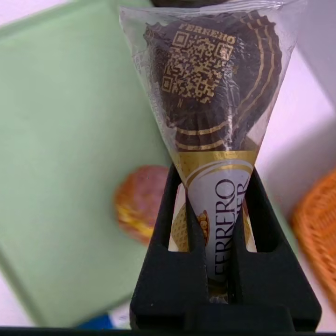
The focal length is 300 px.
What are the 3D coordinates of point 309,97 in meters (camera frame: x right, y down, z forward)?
(0.189, -0.095, 0.397)

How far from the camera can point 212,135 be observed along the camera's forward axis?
0.078 m

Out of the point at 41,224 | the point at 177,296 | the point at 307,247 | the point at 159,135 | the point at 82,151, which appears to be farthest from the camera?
the point at 159,135

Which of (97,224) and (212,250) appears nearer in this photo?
(212,250)

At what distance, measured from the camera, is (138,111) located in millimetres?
335

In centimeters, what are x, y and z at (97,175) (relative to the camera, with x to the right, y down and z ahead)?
(-7.2, 0.7, 31.4)

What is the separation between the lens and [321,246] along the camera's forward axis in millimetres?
270

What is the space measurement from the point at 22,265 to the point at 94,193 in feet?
0.304

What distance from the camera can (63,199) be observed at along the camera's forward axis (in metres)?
0.302

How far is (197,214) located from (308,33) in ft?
1.277

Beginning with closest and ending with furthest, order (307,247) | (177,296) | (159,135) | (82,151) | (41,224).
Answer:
1. (177,296)
2. (307,247)
3. (41,224)
4. (82,151)
5. (159,135)

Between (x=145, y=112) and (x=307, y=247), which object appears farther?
(x=145, y=112)

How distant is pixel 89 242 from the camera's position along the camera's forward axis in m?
0.301

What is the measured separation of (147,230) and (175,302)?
21.4cm

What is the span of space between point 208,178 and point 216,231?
0.015m

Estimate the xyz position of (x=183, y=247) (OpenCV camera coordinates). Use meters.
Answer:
(0.005, 0.023, 0.089)

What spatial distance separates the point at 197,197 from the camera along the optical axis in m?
0.081

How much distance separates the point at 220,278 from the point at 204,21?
7.1 centimetres

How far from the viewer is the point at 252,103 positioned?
0.080 metres

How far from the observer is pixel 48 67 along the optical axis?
31.9cm

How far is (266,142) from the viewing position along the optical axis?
371 millimetres

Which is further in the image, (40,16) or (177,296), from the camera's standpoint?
(40,16)

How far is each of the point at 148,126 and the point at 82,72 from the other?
0.295 feet
